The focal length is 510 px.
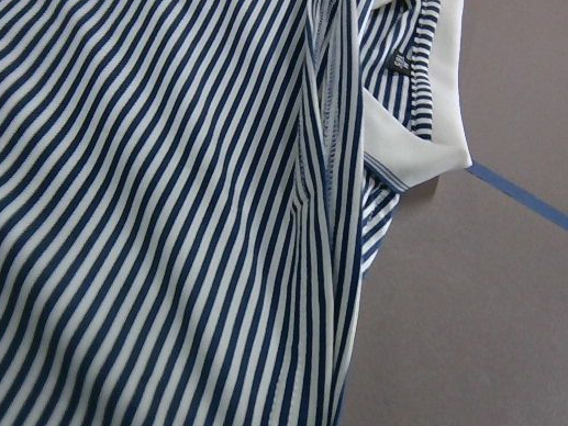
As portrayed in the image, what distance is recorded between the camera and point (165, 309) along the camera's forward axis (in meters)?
0.19

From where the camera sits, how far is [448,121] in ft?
0.91

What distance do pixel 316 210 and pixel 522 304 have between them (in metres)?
0.12

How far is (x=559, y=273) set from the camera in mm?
273

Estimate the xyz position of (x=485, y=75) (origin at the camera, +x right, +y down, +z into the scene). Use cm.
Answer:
(12.8, -8.8, 32.8)

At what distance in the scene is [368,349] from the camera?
217mm

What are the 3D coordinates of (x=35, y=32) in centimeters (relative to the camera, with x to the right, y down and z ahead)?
(-11.0, -8.0, 22.4)

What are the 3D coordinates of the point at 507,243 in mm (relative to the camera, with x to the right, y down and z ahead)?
(117, 16, 270)

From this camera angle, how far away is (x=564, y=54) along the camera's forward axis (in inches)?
14.54

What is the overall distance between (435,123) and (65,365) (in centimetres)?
21.3

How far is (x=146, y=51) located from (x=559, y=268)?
0.24 m

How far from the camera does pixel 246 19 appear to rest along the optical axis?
0.26 meters

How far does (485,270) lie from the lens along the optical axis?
257 mm

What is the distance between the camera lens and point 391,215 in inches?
9.89

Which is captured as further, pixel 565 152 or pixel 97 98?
pixel 565 152

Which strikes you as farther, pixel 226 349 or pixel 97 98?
pixel 97 98

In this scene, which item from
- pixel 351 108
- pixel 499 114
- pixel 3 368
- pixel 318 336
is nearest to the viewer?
pixel 3 368

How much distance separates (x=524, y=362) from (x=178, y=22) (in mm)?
232

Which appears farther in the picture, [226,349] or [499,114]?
[499,114]

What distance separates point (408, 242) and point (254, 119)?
0.312ft

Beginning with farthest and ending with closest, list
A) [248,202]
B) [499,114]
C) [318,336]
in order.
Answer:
1. [499,114]
2. [248,202]
3. [318,336]

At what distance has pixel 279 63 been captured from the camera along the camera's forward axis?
0.840ft

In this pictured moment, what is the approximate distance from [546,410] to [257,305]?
14.4 cm
